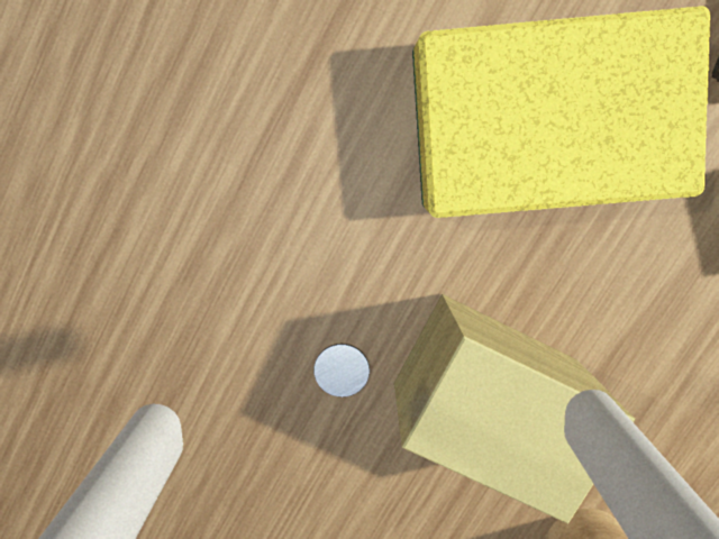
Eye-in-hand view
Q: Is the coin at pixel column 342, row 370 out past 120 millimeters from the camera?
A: Yes
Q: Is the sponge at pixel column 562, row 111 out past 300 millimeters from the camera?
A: No
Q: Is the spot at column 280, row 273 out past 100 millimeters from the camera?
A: Yes
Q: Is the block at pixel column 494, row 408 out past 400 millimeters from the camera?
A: No
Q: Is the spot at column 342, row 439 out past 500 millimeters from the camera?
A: No
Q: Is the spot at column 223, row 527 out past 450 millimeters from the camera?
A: No
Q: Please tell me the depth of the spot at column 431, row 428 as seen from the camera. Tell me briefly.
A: Depth: 189 millimeters.
